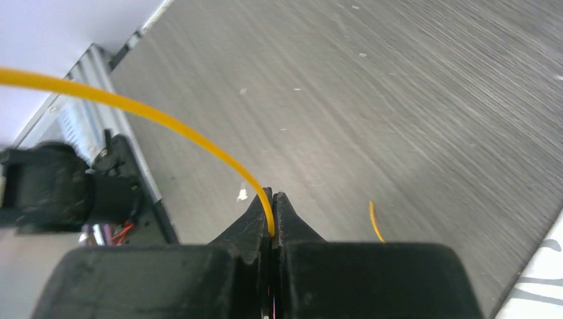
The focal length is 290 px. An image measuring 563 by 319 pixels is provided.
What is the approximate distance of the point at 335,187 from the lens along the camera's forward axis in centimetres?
27.1

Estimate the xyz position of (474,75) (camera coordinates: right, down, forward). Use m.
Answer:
(0.163, -0.073, 0.236)

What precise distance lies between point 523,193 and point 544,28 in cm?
13.0

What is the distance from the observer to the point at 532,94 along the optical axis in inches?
8.52

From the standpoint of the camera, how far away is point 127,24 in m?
0.50

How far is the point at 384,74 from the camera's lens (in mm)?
269

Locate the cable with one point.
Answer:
[161,117]

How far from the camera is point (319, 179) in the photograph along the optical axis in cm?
27.9

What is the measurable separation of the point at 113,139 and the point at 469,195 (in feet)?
1.44

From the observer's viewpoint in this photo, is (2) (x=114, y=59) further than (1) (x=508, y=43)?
Yes

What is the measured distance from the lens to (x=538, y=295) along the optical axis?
19.0cm

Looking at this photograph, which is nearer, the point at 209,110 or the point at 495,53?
the point at 495,53

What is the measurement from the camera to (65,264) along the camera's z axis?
3.4 centimetres

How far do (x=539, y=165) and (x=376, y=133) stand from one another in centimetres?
11.8

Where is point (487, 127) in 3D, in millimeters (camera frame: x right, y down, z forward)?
(166, -28, 225)

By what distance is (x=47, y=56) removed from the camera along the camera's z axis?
0.49 meters

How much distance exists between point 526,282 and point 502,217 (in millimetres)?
44
